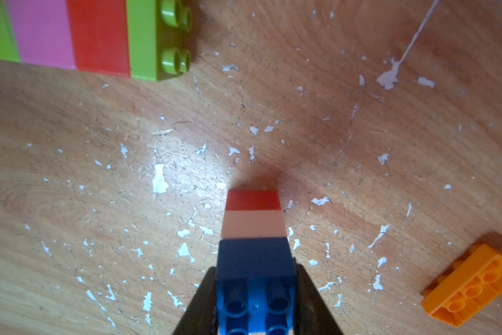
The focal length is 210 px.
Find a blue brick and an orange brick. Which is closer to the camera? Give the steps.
Blue brick: pixel (257, 274), depth: about 7.9 cm
Orange brick: pixel (481, 275), depth: about 14.9 cm
Compare the depths: 7.9 < 14.9
Answer: blue brick
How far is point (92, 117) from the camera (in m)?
0.11
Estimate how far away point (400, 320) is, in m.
0.18
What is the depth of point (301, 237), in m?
0.15
